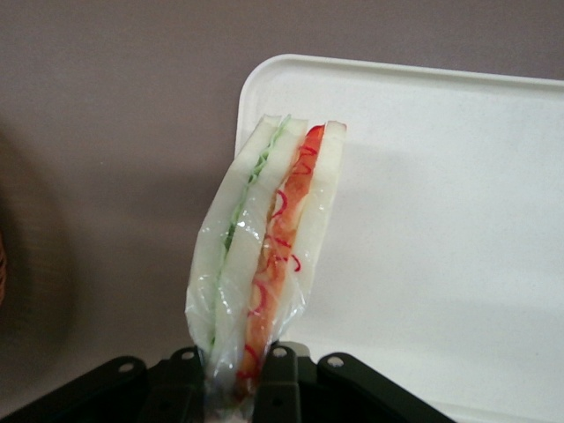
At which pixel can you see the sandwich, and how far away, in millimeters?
(264,256), 131 millimeters

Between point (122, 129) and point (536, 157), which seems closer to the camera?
point (536, 157)

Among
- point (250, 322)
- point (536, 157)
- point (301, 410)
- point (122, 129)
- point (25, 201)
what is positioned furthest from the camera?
point (25, 201)

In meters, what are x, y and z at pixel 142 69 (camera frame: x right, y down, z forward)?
(-0.109, -0.112, 0.259)

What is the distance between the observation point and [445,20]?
0.23 metres

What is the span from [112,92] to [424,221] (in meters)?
0.26

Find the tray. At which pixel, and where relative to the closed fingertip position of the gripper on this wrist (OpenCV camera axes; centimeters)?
[457, 220], offset (13.9, -4.9, 8.5)

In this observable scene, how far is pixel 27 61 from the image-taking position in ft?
0.88

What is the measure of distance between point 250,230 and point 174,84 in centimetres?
17.7

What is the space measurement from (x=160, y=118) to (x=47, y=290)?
189 mm

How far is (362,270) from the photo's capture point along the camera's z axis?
26.4 centimetres

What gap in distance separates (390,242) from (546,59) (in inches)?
6.21

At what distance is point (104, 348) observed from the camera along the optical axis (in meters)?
0.31

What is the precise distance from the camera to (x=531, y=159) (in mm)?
235

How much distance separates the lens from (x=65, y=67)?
0.873ft

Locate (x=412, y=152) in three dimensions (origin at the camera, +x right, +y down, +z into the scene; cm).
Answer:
(9.2, -4.5, 24.4)

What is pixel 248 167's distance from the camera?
0.510 ft

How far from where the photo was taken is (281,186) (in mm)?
148
